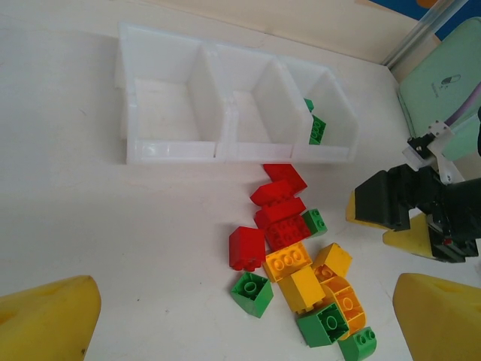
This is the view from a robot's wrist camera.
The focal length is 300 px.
How far do I need to slide sideways to line up with the red lego at x=246, y=241? Roughly is fine.
Answer: 3 millimeters to the right
What forward advance puts the fingertips level with the red lego at x=246, y=241? Roughly is fine.
Answer: 196 millimeters
From the tips of the fingers, how far forward along the approach axis is the green brick at x=313, y=218? Roughly is fine.
Answer: 262 millimeters
Tell me if the green brick at x=313, y=218 is further right than the fingers.
Answer: Yes
What tool-frame translation puts the tip on the green lego at x=251, y=292? Roughly is fine.
Answer: 8 millimeters to the right; 168 millimeters down; 158 millimeters forward
